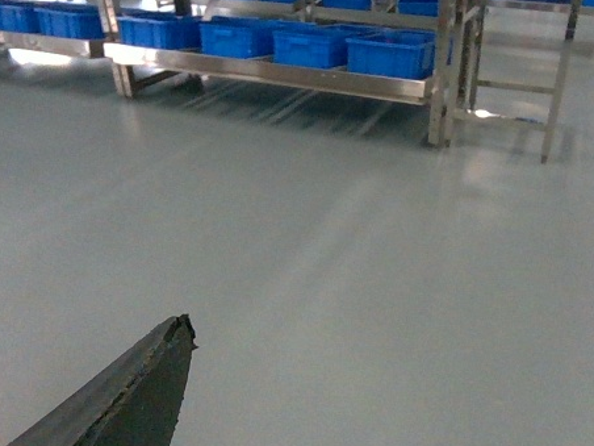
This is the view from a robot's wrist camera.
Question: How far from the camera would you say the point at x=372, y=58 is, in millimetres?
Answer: 2361 mm

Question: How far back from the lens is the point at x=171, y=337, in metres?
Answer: 0.093 m

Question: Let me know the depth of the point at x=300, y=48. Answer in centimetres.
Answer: 254.3 cm

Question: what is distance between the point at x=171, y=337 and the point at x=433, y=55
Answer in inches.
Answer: 101.4 in

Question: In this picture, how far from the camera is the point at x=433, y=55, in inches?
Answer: 96.2 in

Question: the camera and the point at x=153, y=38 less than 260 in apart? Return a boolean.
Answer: true

